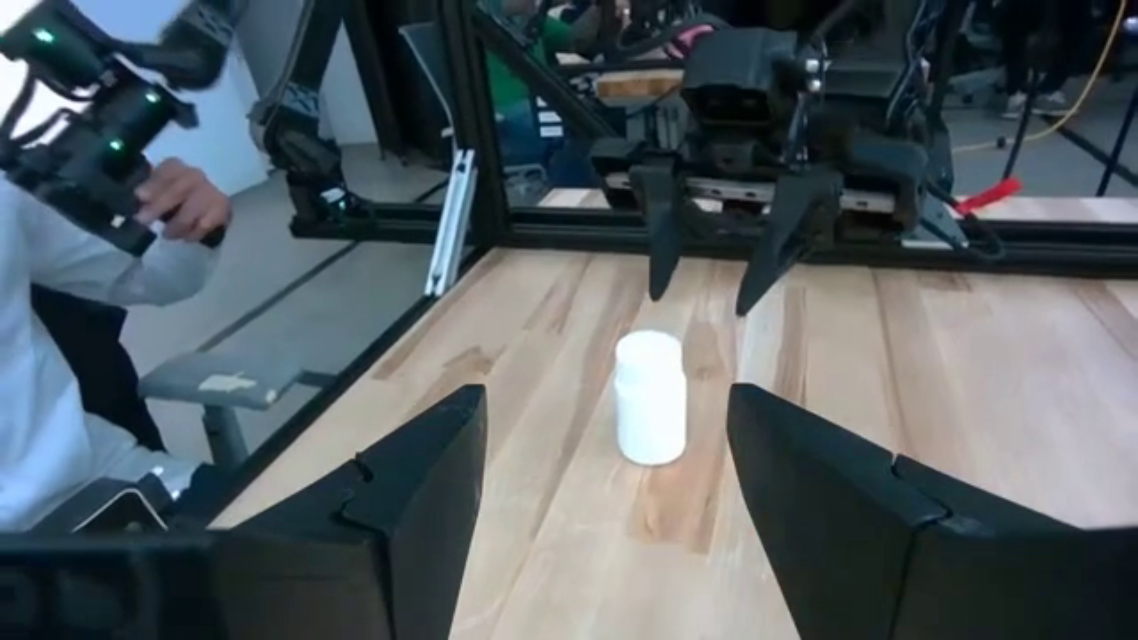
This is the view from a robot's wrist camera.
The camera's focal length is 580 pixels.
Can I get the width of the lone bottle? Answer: Side to side, the width of the lone bottle is about 0.040 metres.
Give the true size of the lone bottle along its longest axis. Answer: The length of the lone bottle is about 0.079 metres.
